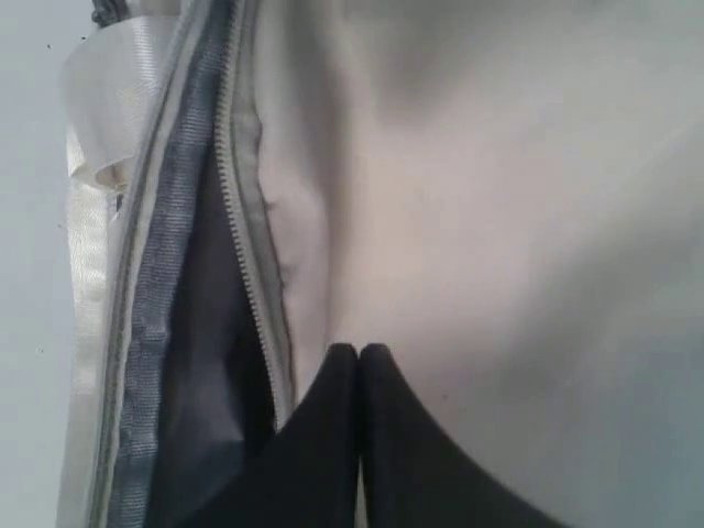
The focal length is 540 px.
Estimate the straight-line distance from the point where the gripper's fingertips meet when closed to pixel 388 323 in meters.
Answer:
0.119

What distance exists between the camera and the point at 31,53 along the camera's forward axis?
1.151 ft

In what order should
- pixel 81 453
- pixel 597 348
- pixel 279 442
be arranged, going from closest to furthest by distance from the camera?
1. pixel 279 442
2. pixel 597 348
3. pixel 81 453

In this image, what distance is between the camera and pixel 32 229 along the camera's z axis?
1.102ft

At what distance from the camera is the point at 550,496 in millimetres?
224

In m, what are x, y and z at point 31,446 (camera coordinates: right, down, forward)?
(-0.191, 0.123, 0.327)

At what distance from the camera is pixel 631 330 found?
0.222 metres

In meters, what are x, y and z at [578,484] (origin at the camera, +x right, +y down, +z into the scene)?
(0.093, 0.100, 0.223)

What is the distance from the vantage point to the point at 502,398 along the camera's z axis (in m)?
0.233

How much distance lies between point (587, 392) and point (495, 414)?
0.039m

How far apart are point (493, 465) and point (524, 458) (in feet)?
0.043

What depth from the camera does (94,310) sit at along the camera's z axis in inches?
11.82

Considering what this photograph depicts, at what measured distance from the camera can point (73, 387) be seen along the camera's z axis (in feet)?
1.022

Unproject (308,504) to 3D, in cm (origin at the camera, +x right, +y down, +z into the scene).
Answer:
(-0.5, 3.1, 6.3)

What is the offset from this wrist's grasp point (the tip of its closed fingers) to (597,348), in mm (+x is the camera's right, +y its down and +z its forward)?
(101, 13, 107)

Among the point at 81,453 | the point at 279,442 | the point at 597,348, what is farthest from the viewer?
the point at 81,453

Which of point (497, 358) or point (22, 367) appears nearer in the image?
point (497, 358)

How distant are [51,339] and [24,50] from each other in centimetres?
18.5

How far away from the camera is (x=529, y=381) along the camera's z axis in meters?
0.231

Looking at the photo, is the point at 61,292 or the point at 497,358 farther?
the point at 61,292

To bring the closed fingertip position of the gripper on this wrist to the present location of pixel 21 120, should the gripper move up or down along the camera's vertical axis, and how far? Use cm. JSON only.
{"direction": "up", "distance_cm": 10.7}

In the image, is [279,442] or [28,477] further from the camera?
[28,477]

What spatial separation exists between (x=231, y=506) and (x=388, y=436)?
2.6 centimetres

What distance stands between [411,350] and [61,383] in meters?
0.226

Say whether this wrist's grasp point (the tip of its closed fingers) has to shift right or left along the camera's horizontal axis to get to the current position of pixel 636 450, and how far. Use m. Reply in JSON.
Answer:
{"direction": "right", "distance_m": 0.113}

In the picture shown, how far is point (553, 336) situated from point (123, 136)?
18.3 centimetres

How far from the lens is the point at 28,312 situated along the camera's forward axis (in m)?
0.334
